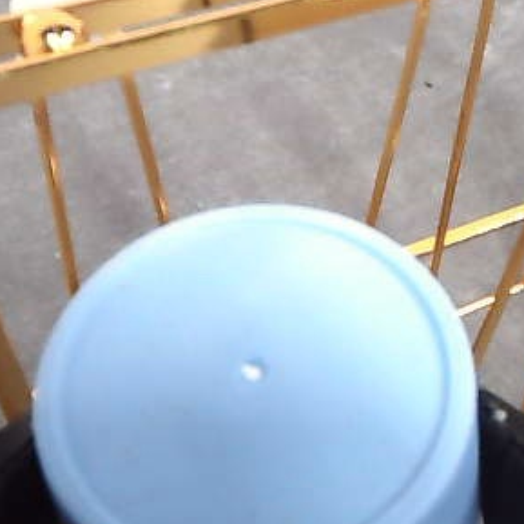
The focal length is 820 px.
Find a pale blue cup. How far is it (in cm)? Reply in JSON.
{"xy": [258, 392], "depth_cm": 9.8}
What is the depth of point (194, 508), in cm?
9.0
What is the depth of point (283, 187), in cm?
34.5
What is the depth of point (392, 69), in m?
0.398
